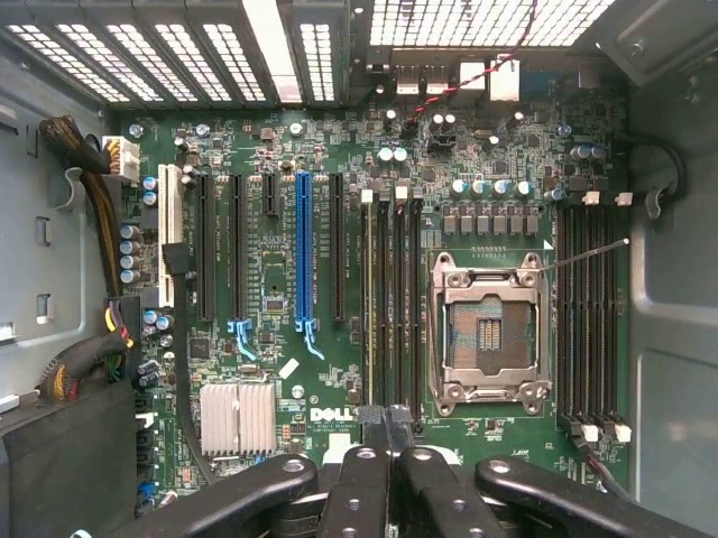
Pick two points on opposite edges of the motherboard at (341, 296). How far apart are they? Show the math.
Actual size ≈ 30.9 cm
Edges: (141, 303), (628, 287)
Size in pixels = √((628 − 141)² + (303 − 287)²) = 487 px
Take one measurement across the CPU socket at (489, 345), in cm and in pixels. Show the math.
Actual size ≈ 8.3 cm
Edges: (488, 268), (490, 402)
Size in pixels = √((490 − 488)² + (402 − 268)²) = 134 px
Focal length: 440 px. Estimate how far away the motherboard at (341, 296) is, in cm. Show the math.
Distance = focal length × actual size ÷ size in pixels = 440 × 30.9 ÷ 487 = 27.9 cm
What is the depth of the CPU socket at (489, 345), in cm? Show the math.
Distance = focal length × actual size ÷ size in pixels = 440 × 8.3 ÷ 134 = 27.3 cm
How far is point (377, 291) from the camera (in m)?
0.276
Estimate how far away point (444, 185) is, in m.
0.280
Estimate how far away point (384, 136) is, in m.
0.279
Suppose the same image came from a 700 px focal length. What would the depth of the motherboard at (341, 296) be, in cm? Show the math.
Distance = focal length × actual size ÷ size in pixels = 700 × 30.9 ÷ 487 = 44.4 cm
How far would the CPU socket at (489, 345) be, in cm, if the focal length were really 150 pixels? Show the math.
Distance = focal length × actual size ÷ size in pixels = 150 × 8.3 ÷ 134 = 9.3 cm
